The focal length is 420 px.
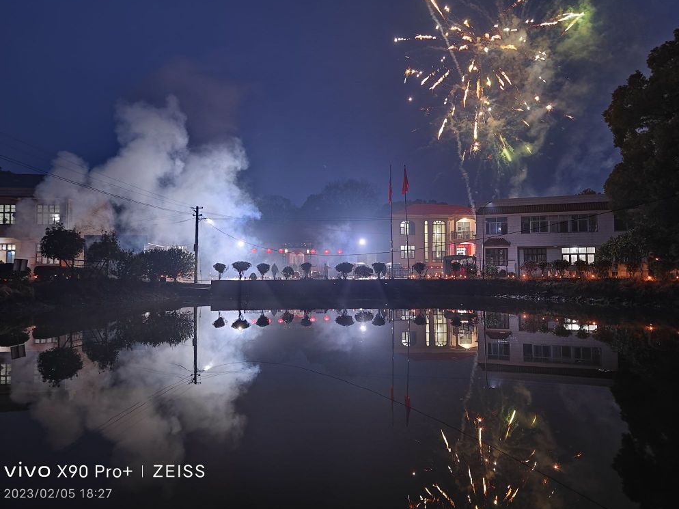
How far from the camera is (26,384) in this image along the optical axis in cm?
708

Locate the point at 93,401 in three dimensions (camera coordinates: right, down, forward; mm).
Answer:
(-3541, 2118, 6116)

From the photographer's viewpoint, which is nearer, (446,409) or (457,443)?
(457,443)

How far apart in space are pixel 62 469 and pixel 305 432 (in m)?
2.42

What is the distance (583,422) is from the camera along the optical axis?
16.9 feet

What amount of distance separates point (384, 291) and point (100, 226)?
78.4 feet

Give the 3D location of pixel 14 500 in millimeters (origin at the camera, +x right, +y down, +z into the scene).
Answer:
(-2745, 2074, 3578)

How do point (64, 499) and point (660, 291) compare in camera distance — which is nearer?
point (64, 499)

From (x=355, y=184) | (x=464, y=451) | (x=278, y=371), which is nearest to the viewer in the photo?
(x=464, y=451)

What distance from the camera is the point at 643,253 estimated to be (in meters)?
24.7

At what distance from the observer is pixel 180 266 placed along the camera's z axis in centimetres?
3236

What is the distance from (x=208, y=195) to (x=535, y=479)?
44.9 metres

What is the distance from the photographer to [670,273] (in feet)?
76.8

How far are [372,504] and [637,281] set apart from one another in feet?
80.8

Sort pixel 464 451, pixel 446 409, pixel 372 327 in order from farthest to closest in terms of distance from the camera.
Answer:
pixel 372 327 > pixel 446 409 > pixel 464 451

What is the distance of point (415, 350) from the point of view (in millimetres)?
10290

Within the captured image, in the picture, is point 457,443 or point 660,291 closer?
point 457,443

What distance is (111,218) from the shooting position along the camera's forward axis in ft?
119

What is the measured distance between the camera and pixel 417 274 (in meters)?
43.2

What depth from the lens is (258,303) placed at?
27.7 meters

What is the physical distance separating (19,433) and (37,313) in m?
17.1

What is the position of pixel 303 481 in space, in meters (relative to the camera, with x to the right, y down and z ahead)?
(-0.32, 2.00, 3.75)

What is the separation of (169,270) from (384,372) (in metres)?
27.4
